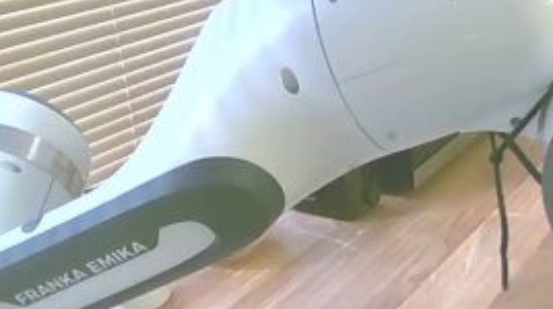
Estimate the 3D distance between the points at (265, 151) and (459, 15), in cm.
10.9
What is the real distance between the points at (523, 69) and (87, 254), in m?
0.227
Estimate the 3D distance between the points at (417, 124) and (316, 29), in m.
0.065
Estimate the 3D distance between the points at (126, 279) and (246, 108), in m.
0.114
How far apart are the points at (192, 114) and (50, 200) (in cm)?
15.2
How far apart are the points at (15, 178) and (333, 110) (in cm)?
21.2
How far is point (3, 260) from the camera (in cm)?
41.0
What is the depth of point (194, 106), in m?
0.385
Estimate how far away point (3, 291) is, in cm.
41.5
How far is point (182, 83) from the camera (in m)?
0.395
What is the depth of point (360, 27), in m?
0.362
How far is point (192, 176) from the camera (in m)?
0.379
